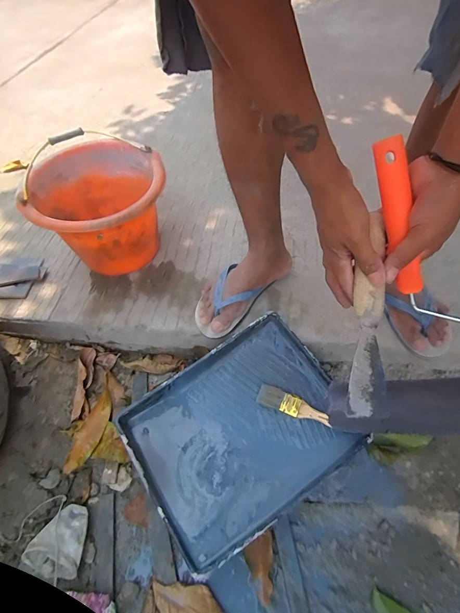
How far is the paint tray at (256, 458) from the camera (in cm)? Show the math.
Edge pixels: (153, 497), (330, 378)
Physical span ~ 36.4 cm
Span in the image = sqrt((330 - 153)**2 + (497 - 378)**2) = 213 px
Focal length ~ 330 px
Depth = focal length * physical span / span in the image = 330 * 36.4 / 213 = 56.4 cm
